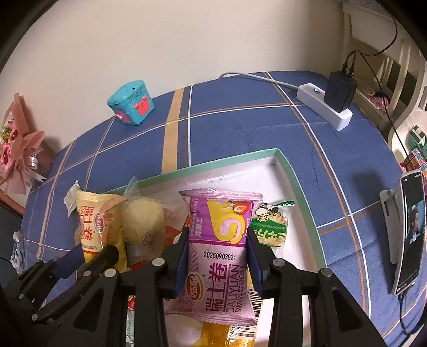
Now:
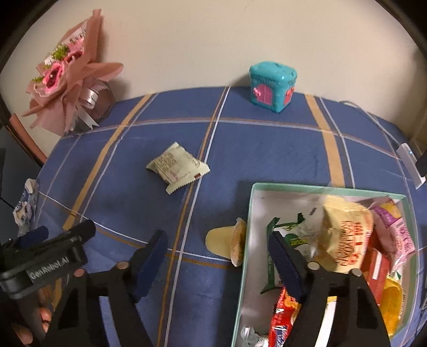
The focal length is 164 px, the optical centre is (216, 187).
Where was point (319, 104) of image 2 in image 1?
[186, 93]
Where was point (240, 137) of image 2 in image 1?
[105, 162]
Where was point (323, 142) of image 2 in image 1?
[164, 135]
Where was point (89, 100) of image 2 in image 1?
[32, 164]
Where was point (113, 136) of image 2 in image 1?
[52, 185]
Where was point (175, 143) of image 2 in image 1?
[76, 181]
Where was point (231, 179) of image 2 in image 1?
hidden
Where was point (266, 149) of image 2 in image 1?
[116, 165]
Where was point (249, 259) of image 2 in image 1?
hidden
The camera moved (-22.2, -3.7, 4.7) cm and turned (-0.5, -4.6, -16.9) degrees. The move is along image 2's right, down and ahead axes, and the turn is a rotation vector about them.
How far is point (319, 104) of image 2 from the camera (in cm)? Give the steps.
Same point in image 1: (186, 93)
Lens distortion: too large to triangulate
Estimated depth ≈ 29.6 cm
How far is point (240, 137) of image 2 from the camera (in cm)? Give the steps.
Same point in image 1: (105, 162)
Lens distortion: too large to triangulate
Estimated depth ≈ 25.3 cm
